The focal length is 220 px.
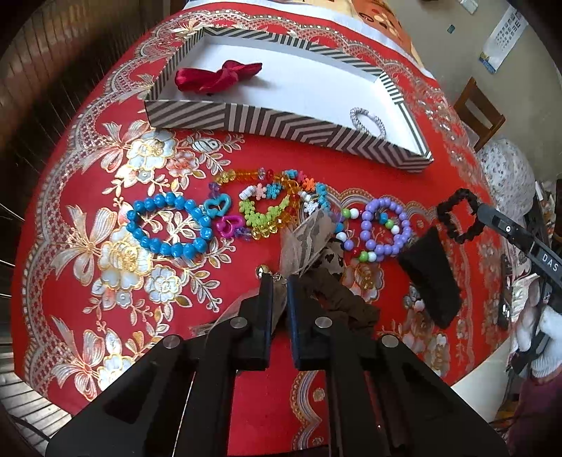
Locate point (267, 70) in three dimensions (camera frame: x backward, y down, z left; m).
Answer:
(-0.243, -0.223, 0.015)

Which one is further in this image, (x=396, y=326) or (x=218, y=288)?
(x=396, y=326)

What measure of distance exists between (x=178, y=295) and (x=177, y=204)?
0.226ft

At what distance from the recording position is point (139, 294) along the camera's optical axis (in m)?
0.131

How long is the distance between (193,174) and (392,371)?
18.6cm

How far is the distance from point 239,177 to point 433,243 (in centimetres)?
19.3

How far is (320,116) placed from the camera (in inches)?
9.06

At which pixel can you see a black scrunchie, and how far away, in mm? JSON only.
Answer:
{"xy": [457, 218], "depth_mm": 251}

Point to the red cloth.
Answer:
(88, 169)

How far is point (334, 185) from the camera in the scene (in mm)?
202

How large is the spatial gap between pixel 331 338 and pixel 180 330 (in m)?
0.112

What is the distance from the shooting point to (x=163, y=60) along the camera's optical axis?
0.217 m

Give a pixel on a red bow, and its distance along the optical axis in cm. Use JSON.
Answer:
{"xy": [218, 76], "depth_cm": 18.3}

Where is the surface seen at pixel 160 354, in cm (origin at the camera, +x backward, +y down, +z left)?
(-6.0, 4.5, 4.2)

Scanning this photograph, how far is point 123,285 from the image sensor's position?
0.424ft

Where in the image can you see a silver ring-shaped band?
(367, 120)

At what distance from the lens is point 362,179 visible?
21.5 cm

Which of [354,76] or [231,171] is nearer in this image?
[231,171]

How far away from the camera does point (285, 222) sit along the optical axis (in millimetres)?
173

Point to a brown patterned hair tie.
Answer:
(309, 243)

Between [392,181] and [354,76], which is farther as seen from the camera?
[354,76]

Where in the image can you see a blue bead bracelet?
[169,225]

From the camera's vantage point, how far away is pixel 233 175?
0.174 metres
